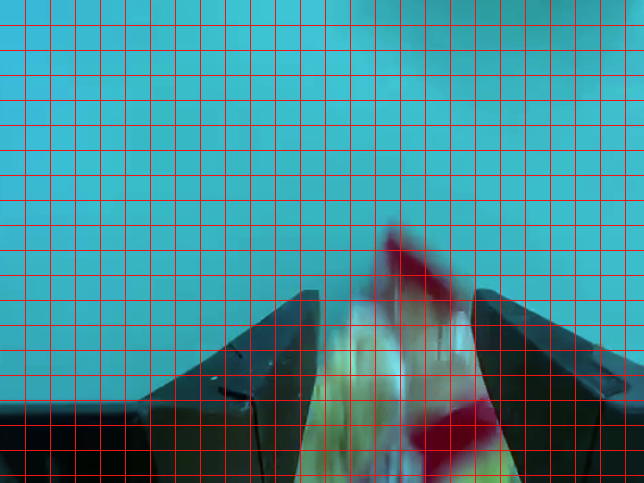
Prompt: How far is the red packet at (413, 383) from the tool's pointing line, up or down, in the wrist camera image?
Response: down: 3.8 cm

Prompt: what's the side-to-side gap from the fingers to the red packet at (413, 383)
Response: right: 0.5 cm

